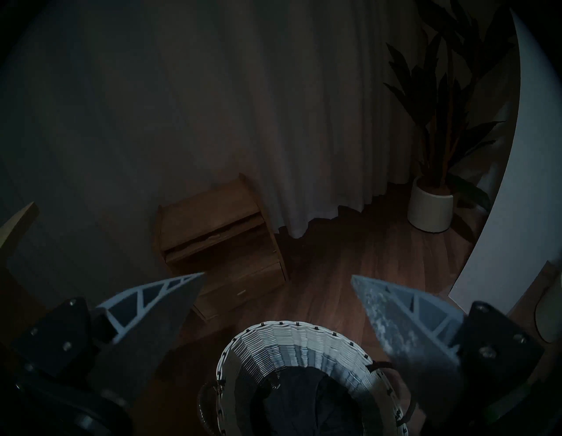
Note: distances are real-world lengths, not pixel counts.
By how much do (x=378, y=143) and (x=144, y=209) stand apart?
1.147 metres

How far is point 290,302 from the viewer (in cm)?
87.3

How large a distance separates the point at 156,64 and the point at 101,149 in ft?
1.137

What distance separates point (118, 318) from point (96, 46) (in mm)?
884

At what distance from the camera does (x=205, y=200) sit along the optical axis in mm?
900

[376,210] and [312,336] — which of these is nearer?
[312,336]

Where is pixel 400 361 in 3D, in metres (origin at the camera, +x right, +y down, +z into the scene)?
(0.044, 0.052, 0.067)

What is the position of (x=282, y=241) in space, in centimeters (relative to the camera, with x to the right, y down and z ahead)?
(2.7, 13.6, 115.4)

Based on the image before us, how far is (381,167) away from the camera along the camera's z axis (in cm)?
115.4

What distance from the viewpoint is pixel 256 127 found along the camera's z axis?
2.743 ft

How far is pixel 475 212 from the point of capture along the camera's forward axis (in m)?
1.002

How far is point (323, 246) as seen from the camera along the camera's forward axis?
107.0 cm

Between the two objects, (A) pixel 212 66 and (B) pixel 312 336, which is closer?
(B) pixel 312 336

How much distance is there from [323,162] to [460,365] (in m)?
0.993

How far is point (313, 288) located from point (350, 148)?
66.8 cm

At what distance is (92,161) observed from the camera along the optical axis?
65.6 cm

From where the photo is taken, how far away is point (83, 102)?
22.04 inches

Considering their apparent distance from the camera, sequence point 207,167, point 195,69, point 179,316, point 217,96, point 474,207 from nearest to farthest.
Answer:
point 179,316, point 195,69, point 217,96, point 207,167, point 474,207

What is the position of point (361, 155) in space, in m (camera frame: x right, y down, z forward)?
(0.399, -0.291, 1.001)

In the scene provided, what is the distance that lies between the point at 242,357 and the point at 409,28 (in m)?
1.414

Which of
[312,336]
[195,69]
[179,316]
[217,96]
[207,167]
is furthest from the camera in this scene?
[207,167]

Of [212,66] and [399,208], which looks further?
[399,208]

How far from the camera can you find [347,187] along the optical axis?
113.8 cm
